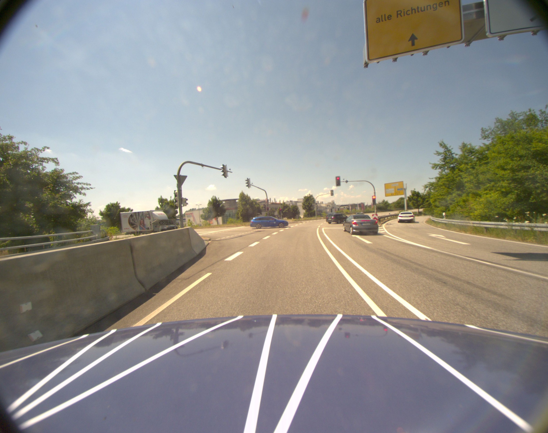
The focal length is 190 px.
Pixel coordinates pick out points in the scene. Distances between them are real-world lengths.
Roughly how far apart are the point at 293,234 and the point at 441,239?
8.94m

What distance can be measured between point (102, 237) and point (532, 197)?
25.3m

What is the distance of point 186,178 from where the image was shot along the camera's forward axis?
519 inches

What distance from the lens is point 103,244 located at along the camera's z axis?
9.50 meters

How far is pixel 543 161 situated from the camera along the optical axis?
11.0 metres

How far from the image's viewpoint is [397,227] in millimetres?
19112

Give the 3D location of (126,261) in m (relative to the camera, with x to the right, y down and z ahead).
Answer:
(-3.03, 0.87, 3.92)

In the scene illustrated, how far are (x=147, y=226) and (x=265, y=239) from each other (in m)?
19.8

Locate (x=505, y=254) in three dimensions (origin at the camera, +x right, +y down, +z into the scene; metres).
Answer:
(8.37, 1.28, 7.00)

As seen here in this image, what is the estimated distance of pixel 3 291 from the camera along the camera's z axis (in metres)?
2.11

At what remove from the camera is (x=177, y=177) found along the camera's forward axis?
41.7 ft

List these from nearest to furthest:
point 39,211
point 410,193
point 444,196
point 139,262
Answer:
point 139,262 < point 39,211 < point 444,196 < point 410,193

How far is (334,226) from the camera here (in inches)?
875

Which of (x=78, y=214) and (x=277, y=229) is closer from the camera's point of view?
(x=78, y=214)

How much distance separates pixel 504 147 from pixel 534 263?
10.9 meters

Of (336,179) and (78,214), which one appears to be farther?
(336,179)

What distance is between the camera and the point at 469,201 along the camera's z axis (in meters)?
18.3

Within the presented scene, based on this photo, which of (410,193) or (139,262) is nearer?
(139,262)

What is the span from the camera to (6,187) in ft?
24.3

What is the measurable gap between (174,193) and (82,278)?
425 inches

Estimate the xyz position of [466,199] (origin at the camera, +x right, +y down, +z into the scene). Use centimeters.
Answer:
(1824, -180, 1834)

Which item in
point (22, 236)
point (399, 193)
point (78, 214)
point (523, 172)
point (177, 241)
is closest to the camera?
point (177, 241)

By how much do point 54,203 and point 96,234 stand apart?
7.35 feet
